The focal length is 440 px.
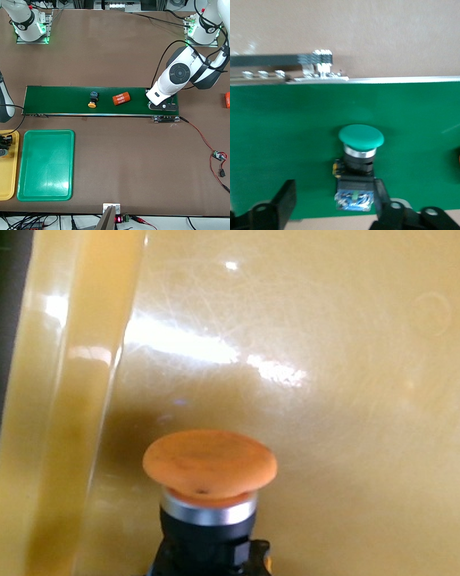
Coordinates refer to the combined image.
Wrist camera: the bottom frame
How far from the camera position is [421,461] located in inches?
6.65

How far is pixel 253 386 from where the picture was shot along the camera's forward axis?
0.531 feet

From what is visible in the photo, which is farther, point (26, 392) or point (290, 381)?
point (290, 381)

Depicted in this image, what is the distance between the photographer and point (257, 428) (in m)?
0.163

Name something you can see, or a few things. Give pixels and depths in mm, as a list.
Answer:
- orange-capped button (208, 510): 121 mm

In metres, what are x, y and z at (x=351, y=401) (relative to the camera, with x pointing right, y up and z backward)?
(0.046, 0.000, -0.165)

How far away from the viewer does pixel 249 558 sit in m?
0.138

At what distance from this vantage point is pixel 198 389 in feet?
0.525

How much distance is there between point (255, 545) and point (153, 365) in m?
0.072

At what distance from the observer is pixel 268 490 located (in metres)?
0.165

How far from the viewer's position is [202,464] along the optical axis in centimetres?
12.4

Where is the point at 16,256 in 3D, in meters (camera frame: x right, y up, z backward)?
(-0.071, 0.048, -0.151)

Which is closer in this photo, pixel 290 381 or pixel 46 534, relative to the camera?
pixel 46 534

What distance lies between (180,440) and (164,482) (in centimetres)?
1.8

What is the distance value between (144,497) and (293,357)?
7.5cm

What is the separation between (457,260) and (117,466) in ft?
0.479

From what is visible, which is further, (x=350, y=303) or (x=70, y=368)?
(x=350, y=303)

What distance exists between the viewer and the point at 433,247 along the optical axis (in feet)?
0.541
